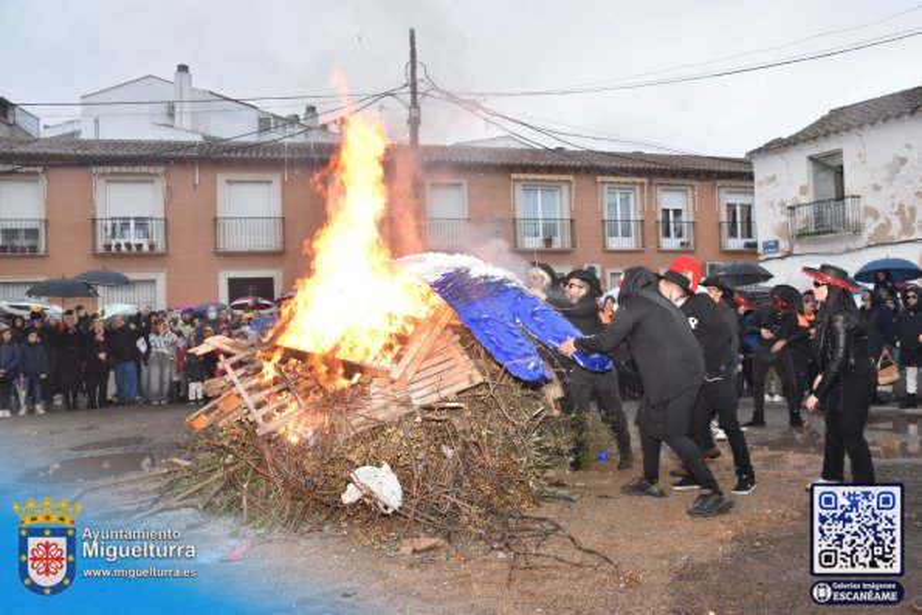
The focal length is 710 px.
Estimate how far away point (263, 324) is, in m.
9.35
